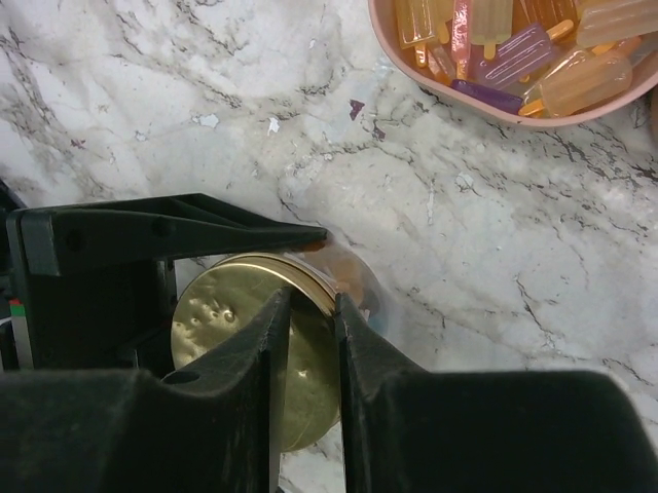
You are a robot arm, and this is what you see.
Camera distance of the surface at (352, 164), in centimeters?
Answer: 20.0cm
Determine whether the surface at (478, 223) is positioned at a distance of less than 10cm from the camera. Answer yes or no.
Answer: no
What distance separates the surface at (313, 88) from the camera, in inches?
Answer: 7.9in
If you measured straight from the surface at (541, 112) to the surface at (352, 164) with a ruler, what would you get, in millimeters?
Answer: 87mm
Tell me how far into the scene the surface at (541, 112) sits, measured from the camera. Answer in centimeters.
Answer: 14.1cm
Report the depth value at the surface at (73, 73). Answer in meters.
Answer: 0.261m
